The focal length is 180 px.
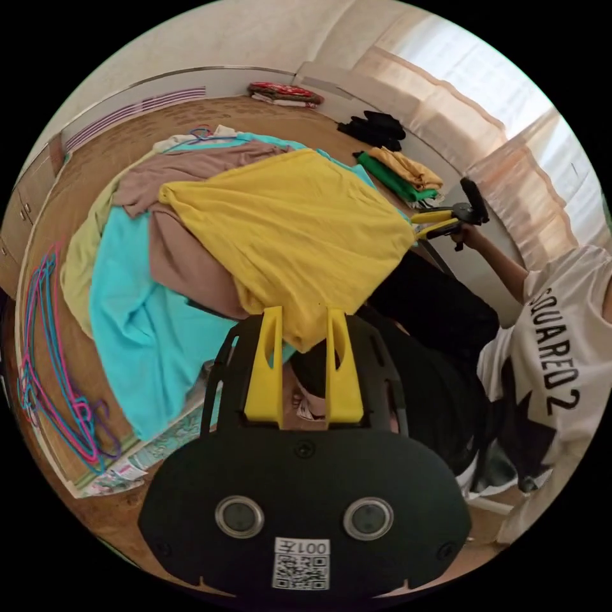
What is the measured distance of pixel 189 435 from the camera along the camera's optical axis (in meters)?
0.18

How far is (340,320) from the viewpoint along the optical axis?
10.7cm

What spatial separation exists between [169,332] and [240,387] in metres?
0.17

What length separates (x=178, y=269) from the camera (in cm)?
19.3

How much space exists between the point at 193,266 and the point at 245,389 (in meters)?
0.20

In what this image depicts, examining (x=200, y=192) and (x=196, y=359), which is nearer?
(x=196, y=359)

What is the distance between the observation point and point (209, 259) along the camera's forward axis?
0.688 ft

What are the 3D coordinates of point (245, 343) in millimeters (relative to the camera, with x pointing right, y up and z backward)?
(-34, -17, -91)

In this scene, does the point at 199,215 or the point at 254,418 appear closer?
the point at 254,418

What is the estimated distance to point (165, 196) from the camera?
209mm

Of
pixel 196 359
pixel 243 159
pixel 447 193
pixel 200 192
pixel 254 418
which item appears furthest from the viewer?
pixel 447 193

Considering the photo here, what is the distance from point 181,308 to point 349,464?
21.6 centimetres

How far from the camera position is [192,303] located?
0.19 m

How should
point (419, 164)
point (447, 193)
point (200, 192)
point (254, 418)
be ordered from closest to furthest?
point (254, 418) < point (200, 192) < point (419, 164) < point (447, 193)

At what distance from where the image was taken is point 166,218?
207mm

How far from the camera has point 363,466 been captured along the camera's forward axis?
0.04m

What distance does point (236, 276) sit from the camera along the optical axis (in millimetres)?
198

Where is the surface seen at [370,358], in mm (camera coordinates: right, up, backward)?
(30, -23, -84)

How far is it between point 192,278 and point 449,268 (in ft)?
7.73

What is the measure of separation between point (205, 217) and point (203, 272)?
0.10 m

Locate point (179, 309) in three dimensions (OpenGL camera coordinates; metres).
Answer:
(-0.151, 0.002, -0.176)

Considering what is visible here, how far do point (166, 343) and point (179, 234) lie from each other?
157mm

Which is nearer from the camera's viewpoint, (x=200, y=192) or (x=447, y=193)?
(x=200, y=192)
